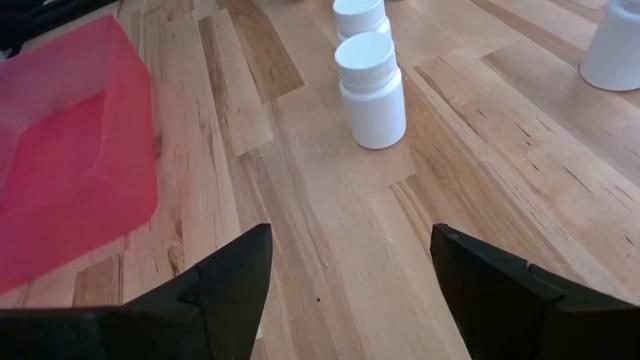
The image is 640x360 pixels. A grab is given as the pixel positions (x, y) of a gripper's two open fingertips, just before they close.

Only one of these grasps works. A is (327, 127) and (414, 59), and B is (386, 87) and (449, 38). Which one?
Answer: A

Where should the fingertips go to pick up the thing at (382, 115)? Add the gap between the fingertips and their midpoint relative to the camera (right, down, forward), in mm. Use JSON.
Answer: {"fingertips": [[327, 101], [418, 81]], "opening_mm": 59, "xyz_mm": [30, -57, 206]}

